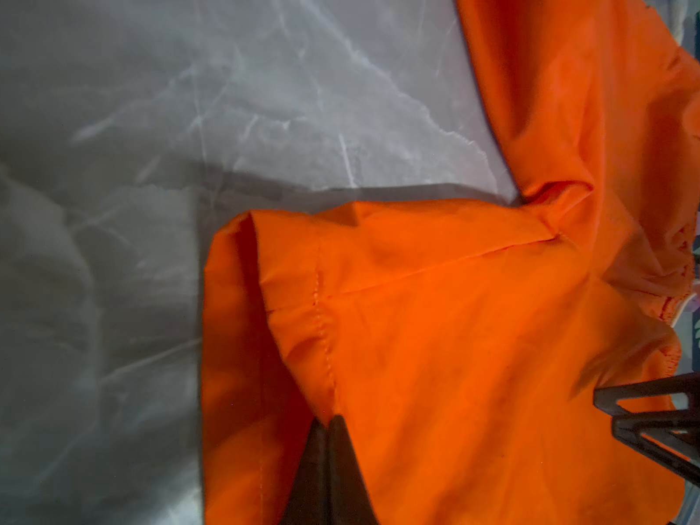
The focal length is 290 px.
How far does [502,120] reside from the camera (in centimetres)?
17.1

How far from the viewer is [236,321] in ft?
0.314

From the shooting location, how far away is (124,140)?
0.081 meters

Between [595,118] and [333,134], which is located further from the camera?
[595,118]

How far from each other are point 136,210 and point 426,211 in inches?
4.37

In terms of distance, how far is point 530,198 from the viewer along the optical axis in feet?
0.644

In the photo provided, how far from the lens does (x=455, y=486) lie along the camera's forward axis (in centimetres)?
15.3

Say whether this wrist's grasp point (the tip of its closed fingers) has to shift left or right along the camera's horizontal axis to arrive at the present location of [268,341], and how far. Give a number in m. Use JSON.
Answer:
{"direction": "left", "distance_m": 0.021}

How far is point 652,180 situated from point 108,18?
0.438 m

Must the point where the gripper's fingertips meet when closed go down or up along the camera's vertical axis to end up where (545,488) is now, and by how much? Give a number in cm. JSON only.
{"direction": "down", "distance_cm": 9.5}

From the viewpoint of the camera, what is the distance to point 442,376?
0.469ft

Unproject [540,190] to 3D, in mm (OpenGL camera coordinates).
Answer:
(118, 42, -191)

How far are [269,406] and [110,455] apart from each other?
46mm

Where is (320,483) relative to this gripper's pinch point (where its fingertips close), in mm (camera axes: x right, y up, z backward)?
(0, 2, 23)

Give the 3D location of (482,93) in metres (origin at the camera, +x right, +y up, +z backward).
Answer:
(0.074, 0.089, -0.172)

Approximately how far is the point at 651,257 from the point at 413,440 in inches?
12.09

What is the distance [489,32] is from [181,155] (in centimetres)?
16.4

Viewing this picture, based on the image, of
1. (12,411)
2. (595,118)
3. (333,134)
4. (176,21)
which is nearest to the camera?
(12,411)

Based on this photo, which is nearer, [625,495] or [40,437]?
[40,437]

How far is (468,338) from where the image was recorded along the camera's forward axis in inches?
6.04

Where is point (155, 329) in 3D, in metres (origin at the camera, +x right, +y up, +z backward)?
(-0.060, -0.019, -0.085)

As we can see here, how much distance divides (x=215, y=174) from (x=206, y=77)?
0.029m

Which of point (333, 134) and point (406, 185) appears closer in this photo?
point (333, 134)

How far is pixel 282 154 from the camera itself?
0.354 feet

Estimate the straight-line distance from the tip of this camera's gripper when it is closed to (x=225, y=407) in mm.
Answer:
35

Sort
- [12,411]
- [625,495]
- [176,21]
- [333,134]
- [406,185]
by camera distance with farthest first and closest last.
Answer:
[625,495] → [406,185] → [333,134] → [176,21] → [12,411]

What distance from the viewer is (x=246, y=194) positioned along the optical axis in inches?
3.97
